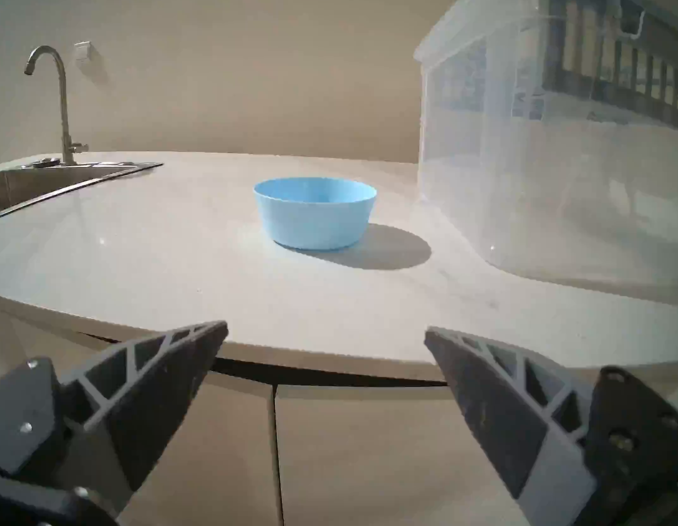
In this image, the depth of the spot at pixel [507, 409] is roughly 2.8 inches.
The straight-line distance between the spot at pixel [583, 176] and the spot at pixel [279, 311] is 9.4 inches.
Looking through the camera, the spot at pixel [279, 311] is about 7.3 inches away.
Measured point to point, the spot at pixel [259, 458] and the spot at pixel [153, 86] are 51.2 inches apart.
